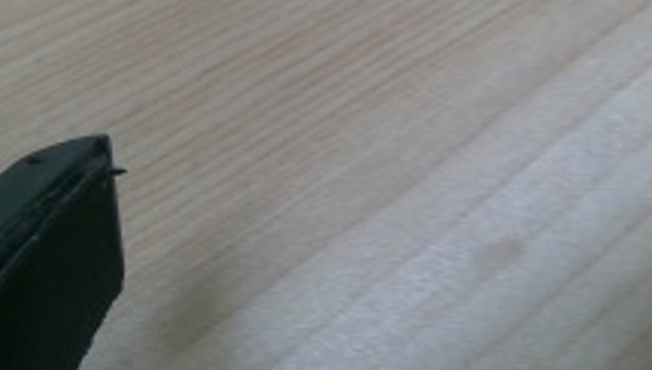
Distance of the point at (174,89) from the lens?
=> 13.5 cm
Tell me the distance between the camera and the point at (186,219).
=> 12.4 cm
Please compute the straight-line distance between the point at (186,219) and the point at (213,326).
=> 2.0 cm
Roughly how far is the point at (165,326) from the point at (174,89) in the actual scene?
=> 4.8 cm
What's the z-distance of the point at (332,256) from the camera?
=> 11.9 cm
